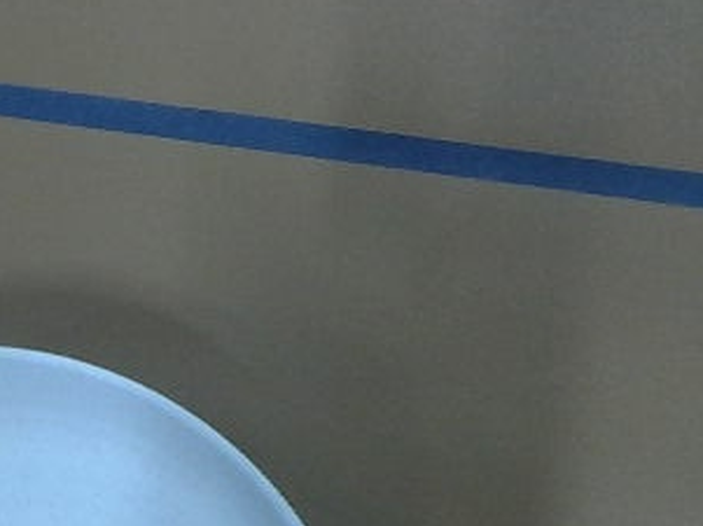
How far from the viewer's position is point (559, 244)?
0.995 ft

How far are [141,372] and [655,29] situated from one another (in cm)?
17.9

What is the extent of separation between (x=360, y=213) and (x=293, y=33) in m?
0.057

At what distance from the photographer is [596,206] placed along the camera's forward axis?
301mm

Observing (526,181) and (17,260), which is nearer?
(526,181)

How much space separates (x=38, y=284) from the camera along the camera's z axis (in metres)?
0.333

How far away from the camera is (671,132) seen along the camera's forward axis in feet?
0.974

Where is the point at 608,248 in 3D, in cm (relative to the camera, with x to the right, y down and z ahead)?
(7.3, -0.4, 30.1)

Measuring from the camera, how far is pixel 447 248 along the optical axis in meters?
0.310

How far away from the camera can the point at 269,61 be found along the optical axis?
0.319 m

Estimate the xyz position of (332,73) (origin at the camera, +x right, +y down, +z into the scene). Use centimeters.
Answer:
(-0.5, -5.5, 31.6)

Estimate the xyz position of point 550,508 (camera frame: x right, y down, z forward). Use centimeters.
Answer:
(5.6, 6.9, 30.4)

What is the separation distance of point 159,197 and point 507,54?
0.110m

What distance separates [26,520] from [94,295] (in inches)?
2.57

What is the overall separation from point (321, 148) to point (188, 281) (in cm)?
5.5

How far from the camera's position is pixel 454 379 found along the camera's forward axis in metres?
0.310

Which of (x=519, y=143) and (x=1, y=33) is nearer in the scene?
(x=519, y=143)

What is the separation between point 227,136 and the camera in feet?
1.055

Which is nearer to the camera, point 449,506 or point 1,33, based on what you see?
point 449,506

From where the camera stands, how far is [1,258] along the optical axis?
335 mm

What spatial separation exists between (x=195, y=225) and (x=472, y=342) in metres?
0.088
